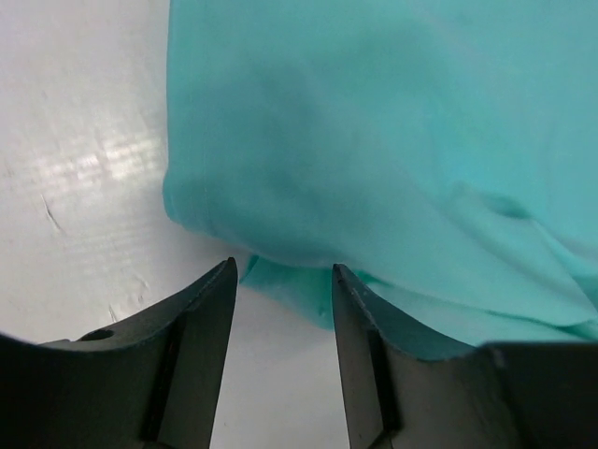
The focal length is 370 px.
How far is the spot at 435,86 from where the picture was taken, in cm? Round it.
20 cm
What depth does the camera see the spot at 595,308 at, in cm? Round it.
24 cm
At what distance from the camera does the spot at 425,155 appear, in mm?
205 mm
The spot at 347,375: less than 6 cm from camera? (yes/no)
No
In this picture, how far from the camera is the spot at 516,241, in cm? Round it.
22 cm
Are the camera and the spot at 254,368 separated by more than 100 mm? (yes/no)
Yes
